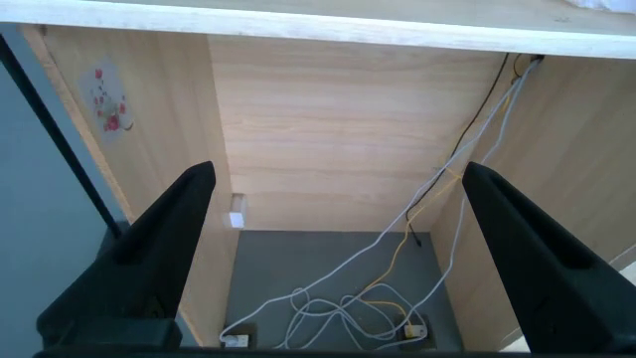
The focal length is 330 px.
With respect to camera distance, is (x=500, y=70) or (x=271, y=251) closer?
(x=500, y=70)

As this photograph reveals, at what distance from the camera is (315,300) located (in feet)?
3.620

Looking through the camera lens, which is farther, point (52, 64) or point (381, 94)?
point (381, 94)

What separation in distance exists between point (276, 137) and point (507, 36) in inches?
28.84

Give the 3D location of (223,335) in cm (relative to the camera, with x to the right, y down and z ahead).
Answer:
(-27.8, 42.7, 101.7)

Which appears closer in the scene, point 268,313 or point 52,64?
point 52,64

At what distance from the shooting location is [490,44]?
0.270 meters

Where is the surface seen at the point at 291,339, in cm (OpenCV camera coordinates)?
(-7.6, 44.6, 103.3)

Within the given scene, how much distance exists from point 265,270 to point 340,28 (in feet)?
3.274

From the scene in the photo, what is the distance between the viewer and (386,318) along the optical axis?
108.9cm

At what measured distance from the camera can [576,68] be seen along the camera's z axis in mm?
679

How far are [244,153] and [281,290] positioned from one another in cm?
46.3

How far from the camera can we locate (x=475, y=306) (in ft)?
3.299

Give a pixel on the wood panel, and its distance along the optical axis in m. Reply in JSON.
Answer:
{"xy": [337, 120], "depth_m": 0.919}

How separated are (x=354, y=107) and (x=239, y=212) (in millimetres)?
472

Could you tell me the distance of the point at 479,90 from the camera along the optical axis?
870 millimetres

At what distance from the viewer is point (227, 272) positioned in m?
1.050

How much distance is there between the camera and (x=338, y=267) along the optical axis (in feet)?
3.881
